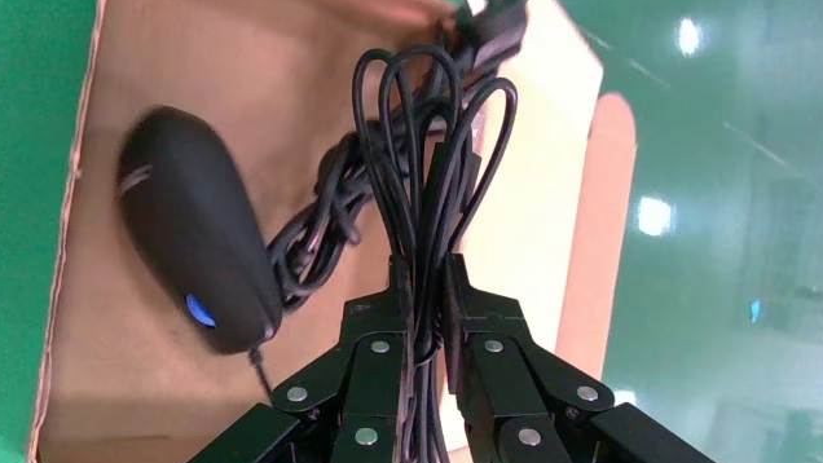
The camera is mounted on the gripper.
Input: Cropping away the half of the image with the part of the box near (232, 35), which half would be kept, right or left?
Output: right
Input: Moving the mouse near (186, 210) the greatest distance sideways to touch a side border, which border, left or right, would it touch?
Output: right
